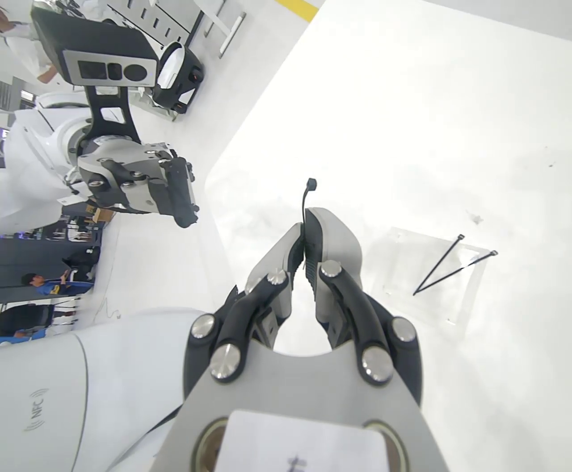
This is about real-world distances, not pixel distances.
distance the point at column 480, row 271 to the point at column 224, row 322 ... 10.6 inches
the point at column 342, row 322 depth ... 2.9 inches
the point at column 506, row 103 camera depth ... 9.0 inches
foreground pick, the point at column 498, row 395 vs the point at column 98, row 232 ... the point at column 498, row 395
the point at column 480, row 271 z-depth ... 8.6 inches
viewer distance to the point at column 517, row 432 ... 7.2 inches
viewer distance to the point at column 224, row 322 ... 2.7 inches
true distance the point at column 342, row 322 to the point at column 506, row 103 ... 12.5 inches
